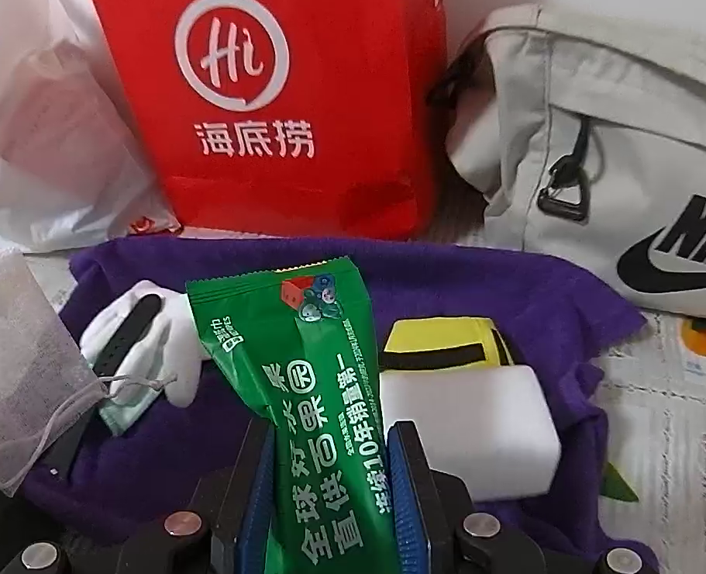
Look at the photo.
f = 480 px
Report the depth value at the point at (260, 489).
[a] 8.8 cm
[b] 16.6 cm
[a]
Estimate the camera's range to the point at (340, 101).
[a] 47.1 cm
[b] 27.7 cm
[b]
I'd like to know the distance between the point at (450, 382) and the point at (274, 496).
[a] 10.4 cm
[b] 5.5 cm
[a]
